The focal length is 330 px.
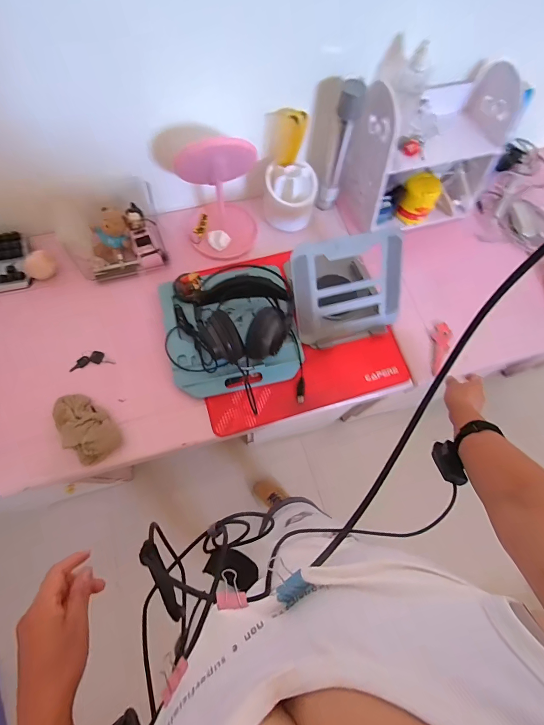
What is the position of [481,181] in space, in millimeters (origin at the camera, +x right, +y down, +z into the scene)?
(531, -459, 842)

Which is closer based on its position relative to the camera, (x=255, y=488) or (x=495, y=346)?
(x=495, y=346)

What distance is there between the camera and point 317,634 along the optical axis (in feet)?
0.68

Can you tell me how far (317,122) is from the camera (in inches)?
28.28

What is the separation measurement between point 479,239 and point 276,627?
40.20 inches

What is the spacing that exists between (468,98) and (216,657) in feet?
3.60

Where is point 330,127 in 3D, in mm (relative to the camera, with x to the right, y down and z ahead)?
(124, -498, 705)

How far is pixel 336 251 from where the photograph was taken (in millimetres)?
654

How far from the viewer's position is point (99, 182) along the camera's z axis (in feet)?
2.43

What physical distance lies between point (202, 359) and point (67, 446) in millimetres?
288

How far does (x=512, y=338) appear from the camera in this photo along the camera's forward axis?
0.96 meters

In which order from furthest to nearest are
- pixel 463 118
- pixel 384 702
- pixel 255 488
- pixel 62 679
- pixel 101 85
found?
pixel 255 488, pixel 463 118, pixel 101 85, pixel 62 679, pixel 384 702

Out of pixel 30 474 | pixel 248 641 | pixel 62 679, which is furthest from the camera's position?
pixel 30 474

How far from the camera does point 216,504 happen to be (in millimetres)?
1386

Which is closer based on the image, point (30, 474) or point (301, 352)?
point (301, 352)

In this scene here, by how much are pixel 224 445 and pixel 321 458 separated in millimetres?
404

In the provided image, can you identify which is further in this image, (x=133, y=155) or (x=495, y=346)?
(x=495, y=346)

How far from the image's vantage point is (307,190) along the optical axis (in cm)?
77.8

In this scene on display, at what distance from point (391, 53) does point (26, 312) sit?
0.94 m

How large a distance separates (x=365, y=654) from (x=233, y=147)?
2.437 feet

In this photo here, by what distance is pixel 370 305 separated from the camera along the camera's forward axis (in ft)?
2.48

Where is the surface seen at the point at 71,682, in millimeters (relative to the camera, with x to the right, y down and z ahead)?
(-180, 287, 298)

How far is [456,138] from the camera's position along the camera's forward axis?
32.60 inches
